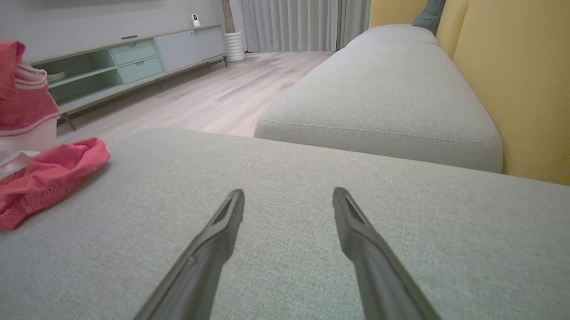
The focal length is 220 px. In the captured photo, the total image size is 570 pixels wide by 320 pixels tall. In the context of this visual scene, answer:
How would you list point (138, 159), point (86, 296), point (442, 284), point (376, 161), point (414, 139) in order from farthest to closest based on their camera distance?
point (414, 139), point (138, 159), point (376, 161), point (86, 296), point (442, 284)

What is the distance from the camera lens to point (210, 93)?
2.016 m

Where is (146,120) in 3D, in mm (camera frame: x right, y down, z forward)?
(-1032, -430, 1611)

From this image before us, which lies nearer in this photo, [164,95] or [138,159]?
[138,159]

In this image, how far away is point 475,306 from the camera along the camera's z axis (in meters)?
0.143

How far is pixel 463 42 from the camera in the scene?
3.062 feet

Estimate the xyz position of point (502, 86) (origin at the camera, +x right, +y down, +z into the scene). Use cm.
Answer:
(51.4, -21.6, 49.5)

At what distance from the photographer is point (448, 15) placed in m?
1.328

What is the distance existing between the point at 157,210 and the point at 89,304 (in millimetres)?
107

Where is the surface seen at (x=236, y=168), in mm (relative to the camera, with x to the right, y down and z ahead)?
(-70, -14, 315)

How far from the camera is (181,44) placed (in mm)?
2247

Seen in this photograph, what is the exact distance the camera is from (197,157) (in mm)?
358

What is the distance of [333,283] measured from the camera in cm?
16.6

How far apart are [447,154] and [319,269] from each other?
39.0 cm

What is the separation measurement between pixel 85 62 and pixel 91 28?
343mm

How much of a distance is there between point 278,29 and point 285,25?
0.117 m

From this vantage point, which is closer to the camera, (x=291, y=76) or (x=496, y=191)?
(x=496, y=191)

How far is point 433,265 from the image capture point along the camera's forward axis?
169 mm

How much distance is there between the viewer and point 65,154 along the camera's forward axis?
0.323m

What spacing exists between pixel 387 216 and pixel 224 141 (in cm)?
31.7

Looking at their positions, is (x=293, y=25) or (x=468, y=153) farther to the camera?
(x=293, y=25)

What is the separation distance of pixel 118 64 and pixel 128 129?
28.47 inches

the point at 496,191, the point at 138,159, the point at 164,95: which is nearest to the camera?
the point at 496,191
